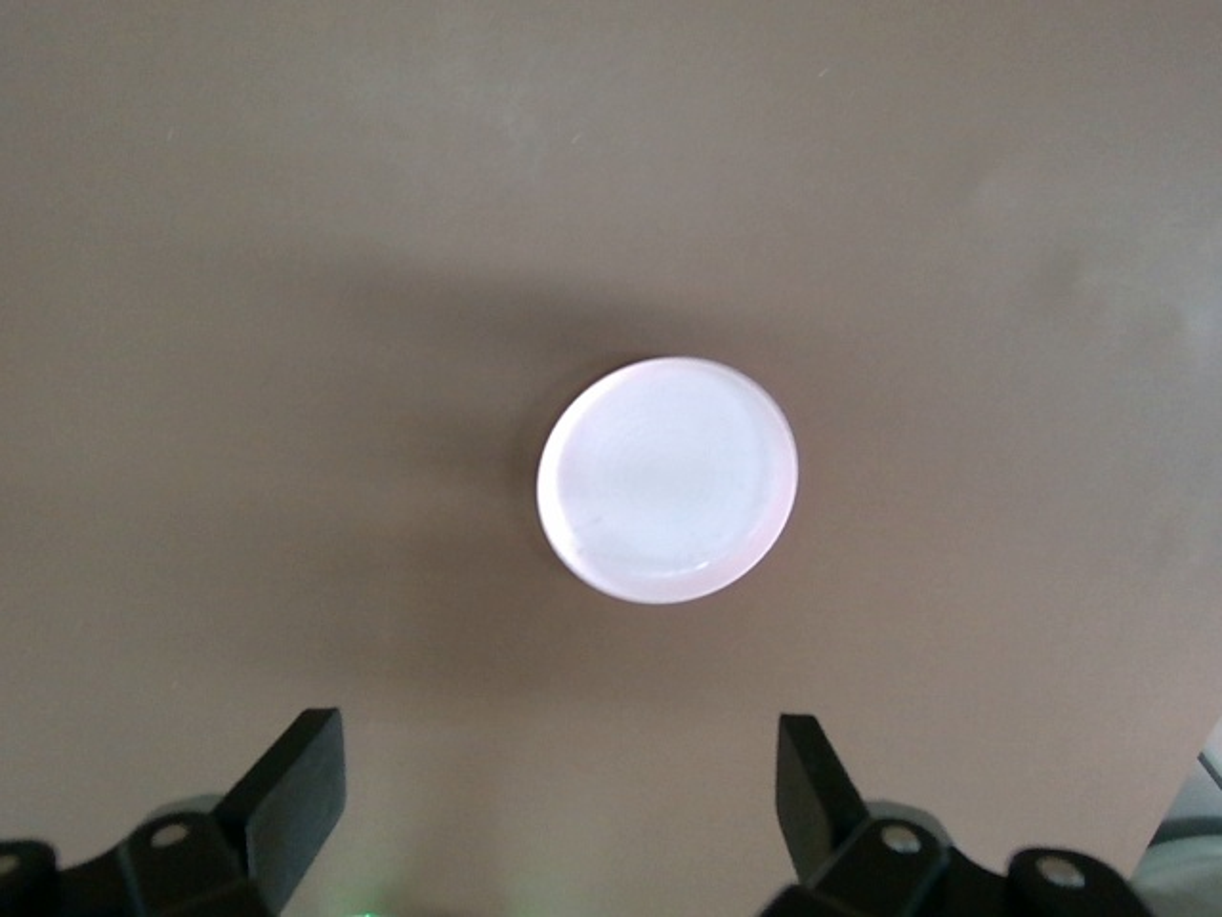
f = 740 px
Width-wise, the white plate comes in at 0.183 metres.
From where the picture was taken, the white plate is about 0.527 metres away.
